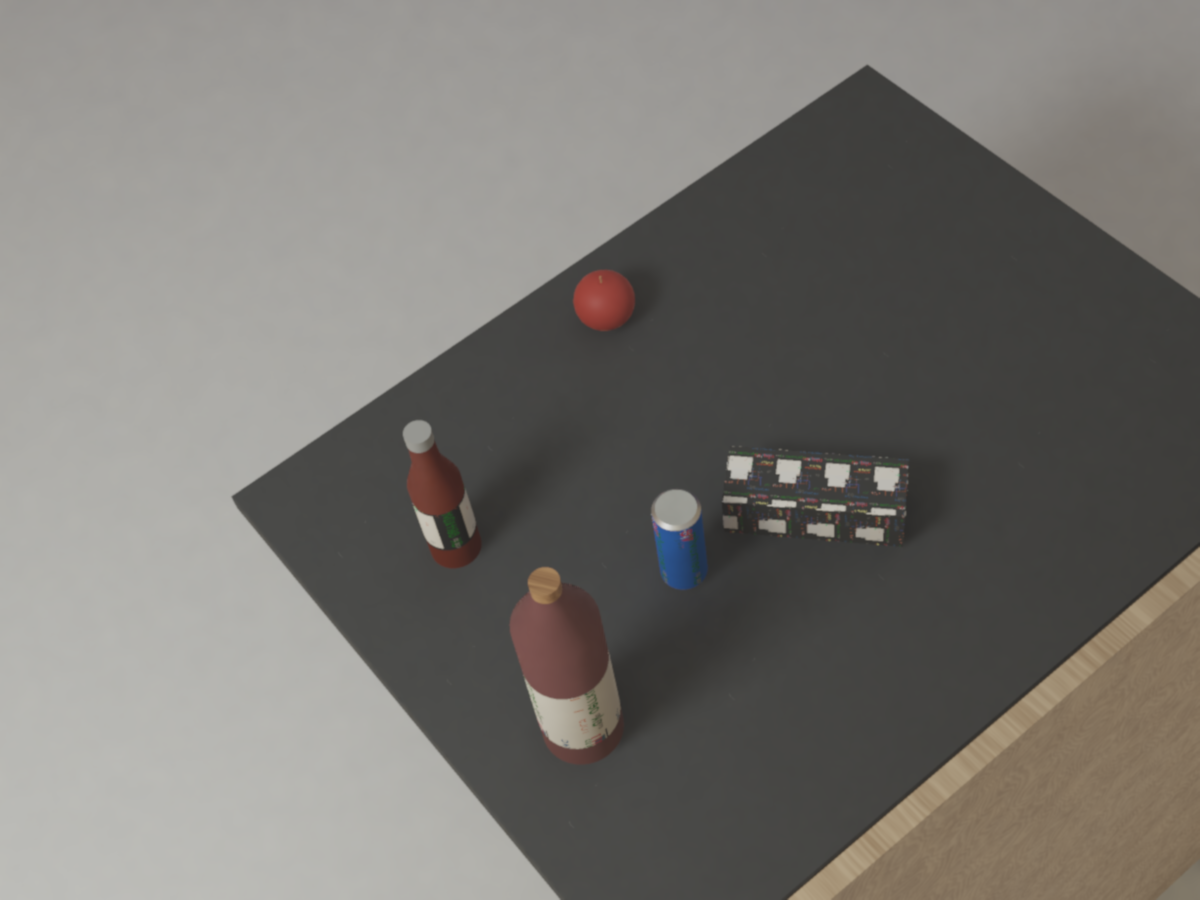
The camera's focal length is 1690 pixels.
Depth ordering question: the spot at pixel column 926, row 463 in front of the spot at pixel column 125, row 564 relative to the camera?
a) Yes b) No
a
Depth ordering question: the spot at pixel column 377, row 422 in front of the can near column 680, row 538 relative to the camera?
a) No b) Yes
a
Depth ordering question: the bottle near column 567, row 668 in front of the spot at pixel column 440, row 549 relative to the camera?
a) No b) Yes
b
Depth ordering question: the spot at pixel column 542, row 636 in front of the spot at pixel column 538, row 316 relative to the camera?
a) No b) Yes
b
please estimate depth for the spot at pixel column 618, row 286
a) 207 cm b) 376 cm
a
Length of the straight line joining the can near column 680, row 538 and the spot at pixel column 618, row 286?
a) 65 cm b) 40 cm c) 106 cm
b
